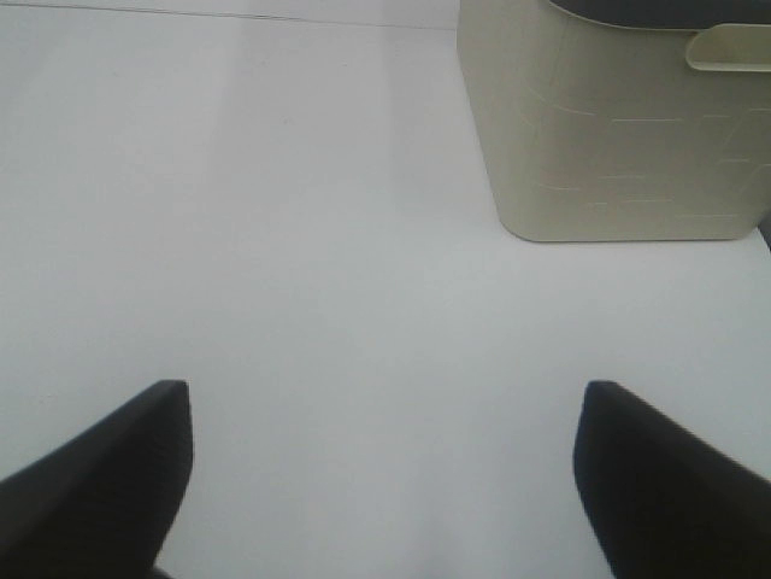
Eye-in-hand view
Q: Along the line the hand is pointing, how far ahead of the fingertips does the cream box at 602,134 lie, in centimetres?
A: 29.7 centimetres
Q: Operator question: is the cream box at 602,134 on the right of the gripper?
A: yes
